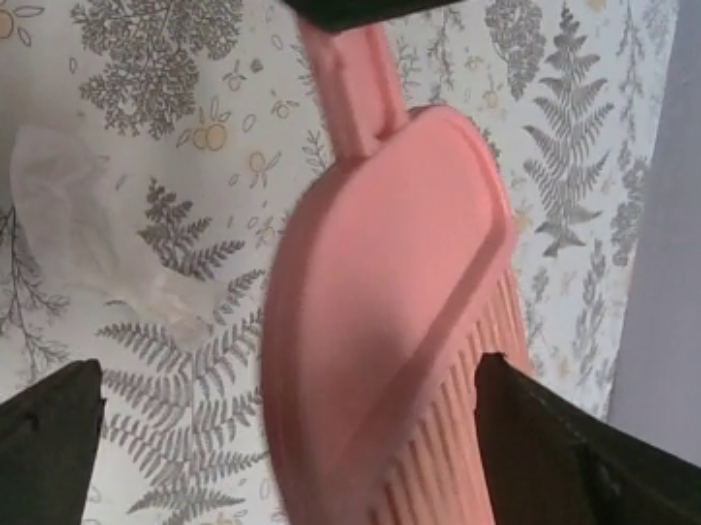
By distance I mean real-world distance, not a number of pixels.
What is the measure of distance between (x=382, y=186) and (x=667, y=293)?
1.626 ft

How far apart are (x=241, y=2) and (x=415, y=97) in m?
0.115

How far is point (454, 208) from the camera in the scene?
18.2 cm

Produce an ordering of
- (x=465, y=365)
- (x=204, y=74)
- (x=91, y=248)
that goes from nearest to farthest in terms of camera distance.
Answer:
(x=465, y=365) < (x=91, y=248) < (x=204, y=74)

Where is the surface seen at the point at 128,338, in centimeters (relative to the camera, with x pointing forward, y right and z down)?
(30.6, -9.1, 3.1)

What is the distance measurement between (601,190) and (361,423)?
1.440 feet

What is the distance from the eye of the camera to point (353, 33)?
14.1 cm

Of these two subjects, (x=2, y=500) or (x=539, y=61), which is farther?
(x=539, y=61)

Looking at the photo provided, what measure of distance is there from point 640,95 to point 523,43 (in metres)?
0.142

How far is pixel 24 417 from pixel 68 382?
20 millimetres

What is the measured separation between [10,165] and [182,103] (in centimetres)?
7.5

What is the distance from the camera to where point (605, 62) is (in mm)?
517

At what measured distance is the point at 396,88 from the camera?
0.154m

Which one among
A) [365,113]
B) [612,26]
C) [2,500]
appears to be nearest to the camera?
[2,500]

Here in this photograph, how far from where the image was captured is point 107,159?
0.289m

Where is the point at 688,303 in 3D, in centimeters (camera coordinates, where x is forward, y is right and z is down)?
(57.6, 24.8, 3.0)

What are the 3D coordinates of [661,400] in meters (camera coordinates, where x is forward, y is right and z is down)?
(0.586, 0.233, 0.104)

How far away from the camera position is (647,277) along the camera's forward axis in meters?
0.596

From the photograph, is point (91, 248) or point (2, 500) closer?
point (2, 500)

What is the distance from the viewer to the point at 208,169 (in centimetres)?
32.0

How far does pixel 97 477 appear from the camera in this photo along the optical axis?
0.304 m

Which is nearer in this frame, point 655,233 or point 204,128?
point 204,128

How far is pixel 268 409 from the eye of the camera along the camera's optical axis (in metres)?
0.121
